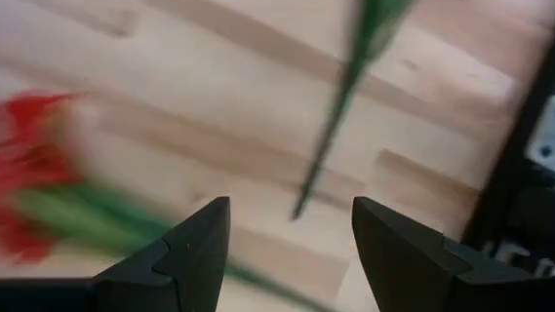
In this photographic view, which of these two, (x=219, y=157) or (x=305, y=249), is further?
(x=305, y=249)

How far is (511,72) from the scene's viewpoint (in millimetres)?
241

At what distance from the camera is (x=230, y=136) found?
21.5cm

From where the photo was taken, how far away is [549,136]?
0.742 feet

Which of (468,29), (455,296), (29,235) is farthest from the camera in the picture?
(468,29)

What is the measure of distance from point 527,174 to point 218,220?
24.3 centimetres

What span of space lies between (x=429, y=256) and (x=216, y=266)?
0.168ft

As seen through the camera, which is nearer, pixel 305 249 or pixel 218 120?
pixel 218 120

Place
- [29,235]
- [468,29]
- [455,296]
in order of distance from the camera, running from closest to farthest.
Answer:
[455,296]
[29,235]
[468,29]

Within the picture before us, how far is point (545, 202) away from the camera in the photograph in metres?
0.21

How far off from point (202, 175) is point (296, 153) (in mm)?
67

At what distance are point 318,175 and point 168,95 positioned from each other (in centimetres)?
11.6

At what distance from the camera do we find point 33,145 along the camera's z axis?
0.19 m

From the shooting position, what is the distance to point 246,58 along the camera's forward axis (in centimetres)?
21.0

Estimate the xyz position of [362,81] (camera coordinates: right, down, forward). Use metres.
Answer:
(0.059, -0.052, 0.225)

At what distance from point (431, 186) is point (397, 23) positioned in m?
0.12

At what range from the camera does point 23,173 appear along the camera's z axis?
193 mm

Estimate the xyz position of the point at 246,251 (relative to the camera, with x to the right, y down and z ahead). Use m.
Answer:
(-0.023, 0.069, 0.229)

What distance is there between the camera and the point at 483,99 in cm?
24.1

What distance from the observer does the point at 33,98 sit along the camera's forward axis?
0.626ft

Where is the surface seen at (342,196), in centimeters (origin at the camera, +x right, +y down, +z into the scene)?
(4.8, 3.0, 23.4)

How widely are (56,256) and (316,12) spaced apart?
23.9 centimetres
